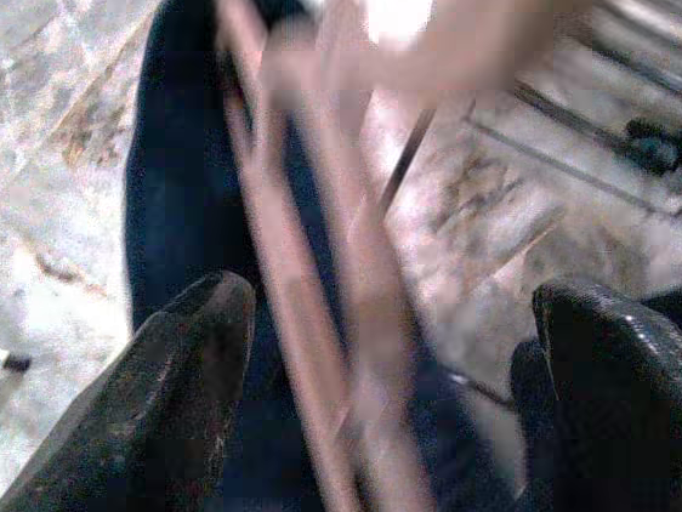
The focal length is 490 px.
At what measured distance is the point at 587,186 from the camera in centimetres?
115.2

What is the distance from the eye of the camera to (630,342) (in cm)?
6.8

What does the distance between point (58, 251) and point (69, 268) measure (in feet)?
0.134

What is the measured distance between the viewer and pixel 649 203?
3.789 feet

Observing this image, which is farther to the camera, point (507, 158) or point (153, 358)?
point (507, 158)

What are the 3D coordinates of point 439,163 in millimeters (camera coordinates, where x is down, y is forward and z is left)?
(-211, 1108, -227)

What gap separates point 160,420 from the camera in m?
0.060

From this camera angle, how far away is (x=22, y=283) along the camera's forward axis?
0.843 meters

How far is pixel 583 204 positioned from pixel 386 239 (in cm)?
116.3

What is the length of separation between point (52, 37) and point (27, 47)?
0.058m

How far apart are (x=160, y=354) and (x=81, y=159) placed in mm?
1040

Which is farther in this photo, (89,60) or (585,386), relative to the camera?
(89,60)

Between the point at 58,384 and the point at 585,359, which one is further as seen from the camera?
the point at 58,384

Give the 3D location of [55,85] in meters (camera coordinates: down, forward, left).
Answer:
(-0.354, 1.035, 0.592)

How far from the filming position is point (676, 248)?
1.100m

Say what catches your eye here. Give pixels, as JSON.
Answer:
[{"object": "blurred pink hanger bars", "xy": [300, 302]}]

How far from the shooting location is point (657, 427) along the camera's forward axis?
6.2 cm

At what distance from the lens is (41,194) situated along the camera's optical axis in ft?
3.021
